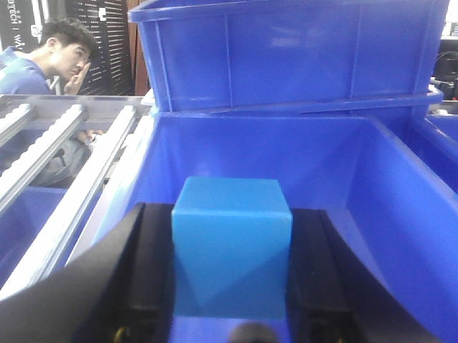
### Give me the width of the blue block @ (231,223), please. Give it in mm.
The width across the blue block @ (231,223) works out to 33 millimetres.

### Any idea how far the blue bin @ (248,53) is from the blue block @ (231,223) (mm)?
Measured in 3D, the distance from the blue bin @ (248,53) to the blue block @ (231,223) is 473 millimetres.

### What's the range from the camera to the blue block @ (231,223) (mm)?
The blue block @ (231,223) is at a depth of 102 millimetres.

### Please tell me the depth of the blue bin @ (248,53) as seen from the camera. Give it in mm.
The camera sees the blue bin @ (248,53) at a depth of 540 millimetres.

